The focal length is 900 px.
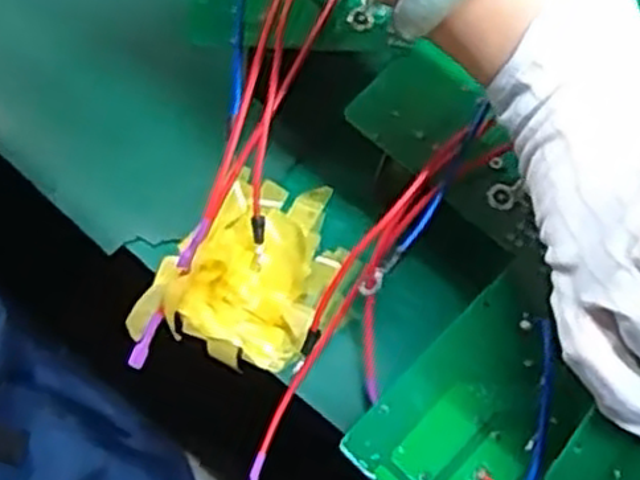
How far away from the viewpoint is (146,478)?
2.073 ft

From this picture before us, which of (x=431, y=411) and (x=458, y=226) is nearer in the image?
(x=431, y=411)

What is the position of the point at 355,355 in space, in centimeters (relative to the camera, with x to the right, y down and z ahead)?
(1.7, 5.9, 46.6)

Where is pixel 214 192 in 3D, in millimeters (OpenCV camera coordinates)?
(-54, -24, 454)

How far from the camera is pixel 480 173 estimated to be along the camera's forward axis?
1.513 ft

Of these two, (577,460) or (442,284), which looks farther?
(442,284)

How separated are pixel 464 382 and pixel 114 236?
0.648 ft

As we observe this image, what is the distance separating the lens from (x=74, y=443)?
620 millimetres

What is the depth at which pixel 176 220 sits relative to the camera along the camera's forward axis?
48.3cm

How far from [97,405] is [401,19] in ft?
1.428

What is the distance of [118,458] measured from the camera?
625 mm

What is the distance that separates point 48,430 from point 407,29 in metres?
0.408

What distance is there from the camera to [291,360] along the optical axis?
18.05 inches

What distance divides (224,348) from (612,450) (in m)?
0.193

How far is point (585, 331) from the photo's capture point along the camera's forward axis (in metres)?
0.321

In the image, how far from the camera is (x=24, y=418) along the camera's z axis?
629mm

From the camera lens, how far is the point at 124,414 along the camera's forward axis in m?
0.680

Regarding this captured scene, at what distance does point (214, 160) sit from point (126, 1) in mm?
110

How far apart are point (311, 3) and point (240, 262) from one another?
0.141m

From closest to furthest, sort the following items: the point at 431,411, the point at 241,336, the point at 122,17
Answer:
the point at 431,411 < the point at 241,336 < the point at 122,17

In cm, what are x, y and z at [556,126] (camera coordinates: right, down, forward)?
(8.6, -4.1, 34.2)

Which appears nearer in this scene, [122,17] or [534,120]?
[534,120]

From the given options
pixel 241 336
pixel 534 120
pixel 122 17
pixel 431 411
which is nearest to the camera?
pixel 534 120
